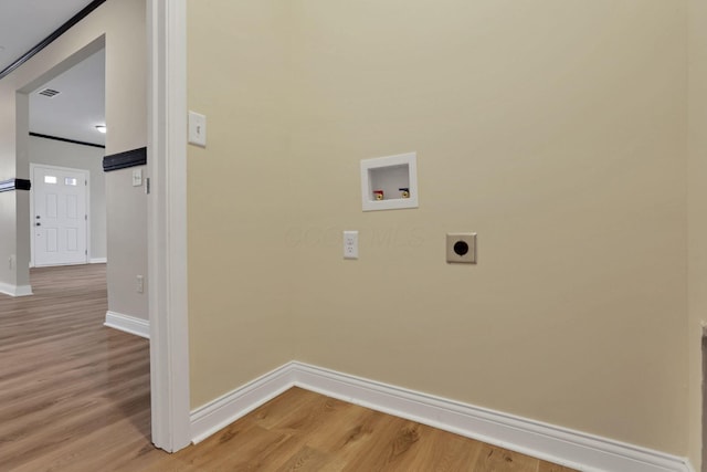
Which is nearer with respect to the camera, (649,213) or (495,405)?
(649,213)

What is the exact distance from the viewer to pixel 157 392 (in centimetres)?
112

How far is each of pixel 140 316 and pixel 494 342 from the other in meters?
2.45

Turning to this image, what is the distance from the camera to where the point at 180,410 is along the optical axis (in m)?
1.13

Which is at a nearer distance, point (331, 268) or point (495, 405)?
point (495, 405)

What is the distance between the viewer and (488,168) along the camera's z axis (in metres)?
1.17

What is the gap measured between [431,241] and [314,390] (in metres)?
0.90

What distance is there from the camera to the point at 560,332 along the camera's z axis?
107cm

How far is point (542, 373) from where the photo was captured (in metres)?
1.09

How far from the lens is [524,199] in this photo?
1.11 meters

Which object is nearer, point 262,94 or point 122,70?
point 262,94

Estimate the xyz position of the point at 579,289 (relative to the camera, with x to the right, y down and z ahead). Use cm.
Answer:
(72, 17, 104)

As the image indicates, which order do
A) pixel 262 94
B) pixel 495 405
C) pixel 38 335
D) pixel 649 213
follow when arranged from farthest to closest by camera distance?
pixel 38 335 → pixel 262 94 → pixel 495 405 → pixel 649 213

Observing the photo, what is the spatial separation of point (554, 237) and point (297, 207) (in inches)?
42.5

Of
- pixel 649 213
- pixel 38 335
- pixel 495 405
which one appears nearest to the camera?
pixel 649 213

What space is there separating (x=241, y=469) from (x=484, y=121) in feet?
4.69

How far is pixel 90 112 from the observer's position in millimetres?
5168

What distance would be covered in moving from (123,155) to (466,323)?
2639 mm

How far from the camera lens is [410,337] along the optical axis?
4.36 ft

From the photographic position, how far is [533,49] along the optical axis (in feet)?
3.60

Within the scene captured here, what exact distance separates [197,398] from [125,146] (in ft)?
6.92

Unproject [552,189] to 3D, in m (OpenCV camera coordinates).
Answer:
(0.66, -0.15, 1.07)

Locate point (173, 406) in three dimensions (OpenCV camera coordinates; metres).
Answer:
(-0.61, 0.58, 1.11)
